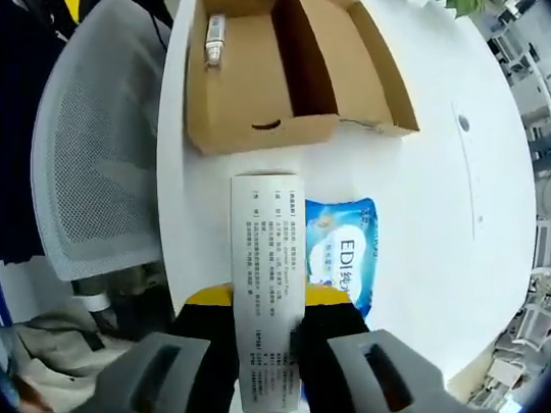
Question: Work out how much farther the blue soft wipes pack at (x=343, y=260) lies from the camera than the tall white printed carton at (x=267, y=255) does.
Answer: 16.9 centimetres

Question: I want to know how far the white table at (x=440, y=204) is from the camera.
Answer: 29.7 centimetres

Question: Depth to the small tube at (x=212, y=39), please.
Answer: 24.9 centimetres

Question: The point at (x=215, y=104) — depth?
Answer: 27.7 centimetres

